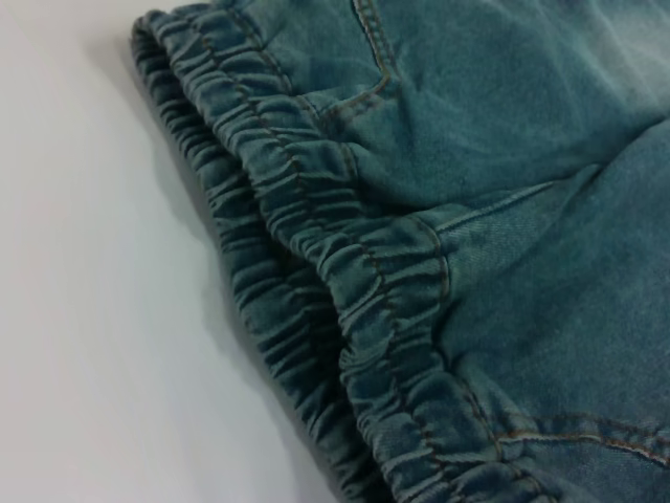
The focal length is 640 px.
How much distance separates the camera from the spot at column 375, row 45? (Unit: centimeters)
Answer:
Its depth is about 28.3 cm.
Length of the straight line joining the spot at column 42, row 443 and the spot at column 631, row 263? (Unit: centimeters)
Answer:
That's roughly 22.6 cm.
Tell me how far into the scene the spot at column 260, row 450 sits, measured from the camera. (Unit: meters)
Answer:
Depth: 0.189 m.
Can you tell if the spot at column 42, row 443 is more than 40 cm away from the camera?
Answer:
No.
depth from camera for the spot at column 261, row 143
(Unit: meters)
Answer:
The spot at column 261, row 143 sits about 0.216 m away.
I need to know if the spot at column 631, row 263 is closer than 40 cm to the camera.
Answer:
Yes.
